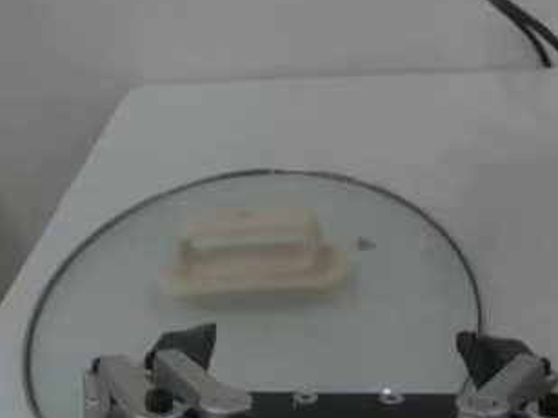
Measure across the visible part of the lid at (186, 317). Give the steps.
Real size ~ 28.6 cm
Endpoints: (23, 356), (460, 253)
Size in the image = sqrt((460 - 23)**2 + (356 - 253)**2) = 449 px
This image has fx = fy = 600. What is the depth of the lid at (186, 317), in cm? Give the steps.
Depth = focal length * real size / size in the image = 600 * 28.6 / 449 = 38.2 cm
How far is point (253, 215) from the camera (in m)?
0.36
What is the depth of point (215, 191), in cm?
47.9
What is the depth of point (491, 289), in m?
0.39
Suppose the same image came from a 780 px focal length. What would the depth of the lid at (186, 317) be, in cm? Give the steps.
Depth = focal length * real size / size in the image = 780 * 28.6 / 449 = 49.7 cm
